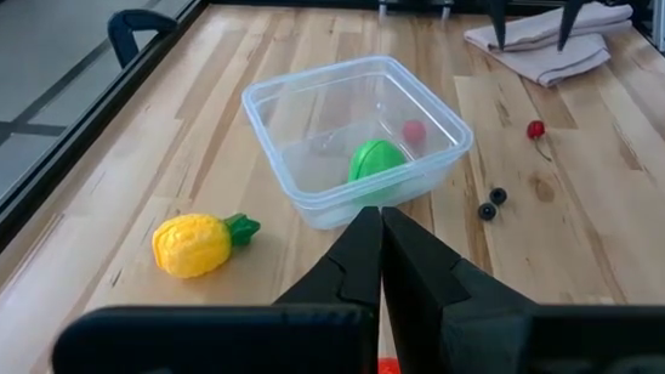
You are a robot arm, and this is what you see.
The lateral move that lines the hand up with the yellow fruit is 12.6 cm to the left.
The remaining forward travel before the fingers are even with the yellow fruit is 15.6 cm.
